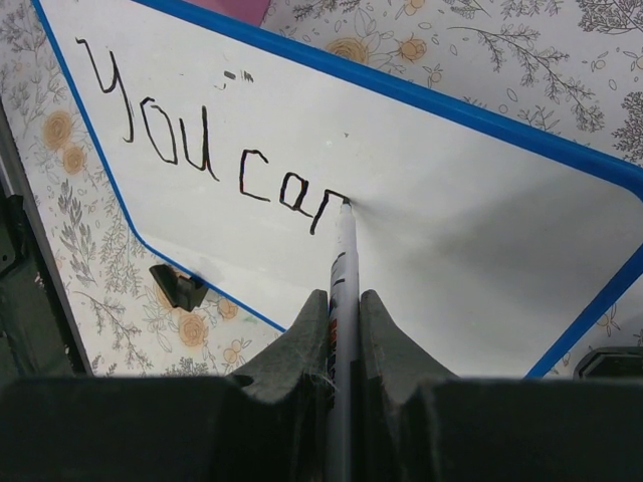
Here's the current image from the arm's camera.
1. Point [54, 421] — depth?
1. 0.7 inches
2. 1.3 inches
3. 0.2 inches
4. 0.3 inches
2.
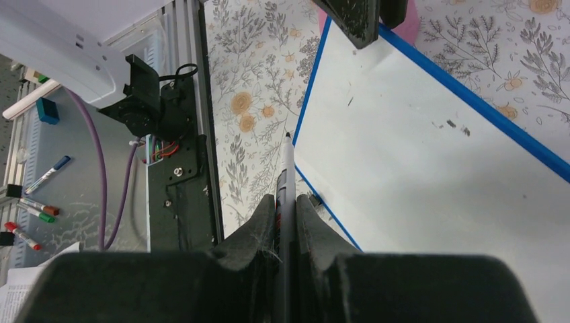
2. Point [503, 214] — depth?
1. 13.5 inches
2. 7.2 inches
2.
